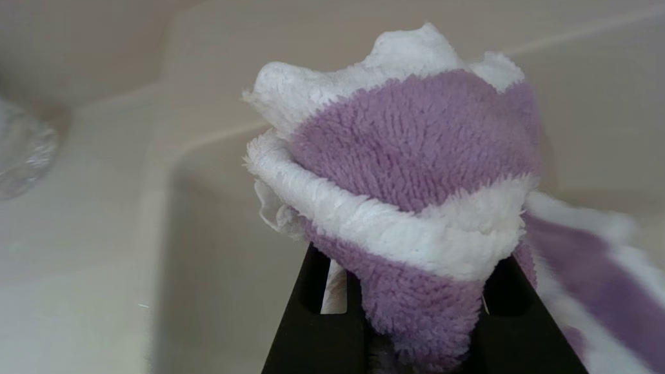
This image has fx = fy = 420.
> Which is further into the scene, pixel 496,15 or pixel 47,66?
That's pixel 47,66.
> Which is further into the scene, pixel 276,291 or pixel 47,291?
That's pixel 47,291.
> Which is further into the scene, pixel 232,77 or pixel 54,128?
That's pixel 54,128.
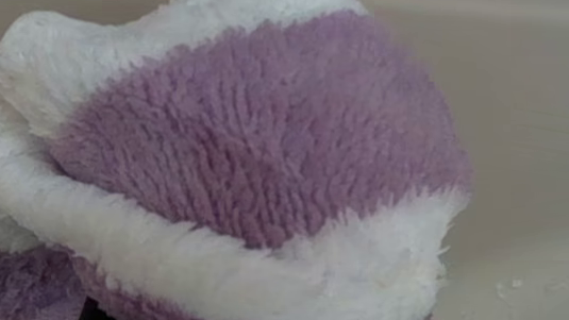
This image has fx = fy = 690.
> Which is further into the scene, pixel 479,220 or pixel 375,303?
That's pixel 479,220.
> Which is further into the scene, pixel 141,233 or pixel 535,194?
That's pixel 535,194.
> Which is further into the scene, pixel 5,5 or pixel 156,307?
That's pixel 5,5.
